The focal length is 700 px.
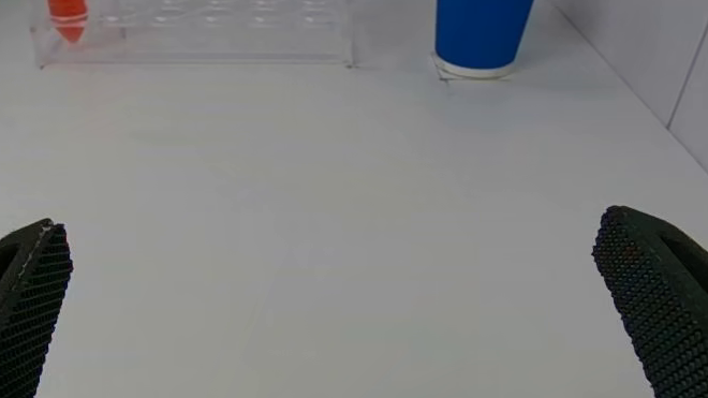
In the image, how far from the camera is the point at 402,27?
605mm

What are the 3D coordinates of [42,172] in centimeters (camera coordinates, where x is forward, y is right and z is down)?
(38.8, -18.0, -1.6)

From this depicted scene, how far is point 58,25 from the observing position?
505 millimetres

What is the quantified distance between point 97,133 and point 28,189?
0.068m

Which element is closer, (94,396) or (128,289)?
(94,396)

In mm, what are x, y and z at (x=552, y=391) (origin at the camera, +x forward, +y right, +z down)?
(280, 78, 76)

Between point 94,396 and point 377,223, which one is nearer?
point 94,396

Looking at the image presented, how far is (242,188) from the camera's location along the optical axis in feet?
1.267

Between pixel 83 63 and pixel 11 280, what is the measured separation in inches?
17.86

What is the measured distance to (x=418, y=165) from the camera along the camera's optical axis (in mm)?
418

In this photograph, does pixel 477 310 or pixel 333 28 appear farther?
pixel 333 28

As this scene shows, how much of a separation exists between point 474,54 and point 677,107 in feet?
0.438

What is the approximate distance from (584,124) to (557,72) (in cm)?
8.2

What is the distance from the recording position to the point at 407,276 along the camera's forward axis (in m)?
0.333

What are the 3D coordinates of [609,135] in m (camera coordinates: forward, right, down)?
(0.465, 0.159, -0.039)

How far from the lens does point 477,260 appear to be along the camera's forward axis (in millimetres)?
347

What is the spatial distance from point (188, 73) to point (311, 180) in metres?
0.166

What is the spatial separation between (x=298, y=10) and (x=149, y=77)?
0.136m

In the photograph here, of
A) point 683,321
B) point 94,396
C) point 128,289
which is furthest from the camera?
point 128,289

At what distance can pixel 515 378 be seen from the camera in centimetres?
28.4

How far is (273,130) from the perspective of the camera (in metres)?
0.442

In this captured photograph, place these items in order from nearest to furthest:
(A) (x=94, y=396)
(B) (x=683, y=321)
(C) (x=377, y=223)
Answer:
1. (B) (x=683, y=321)
2. (A) (x=94, y=396)
3. (C) (x=377, y=223)

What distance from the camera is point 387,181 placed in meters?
0.402
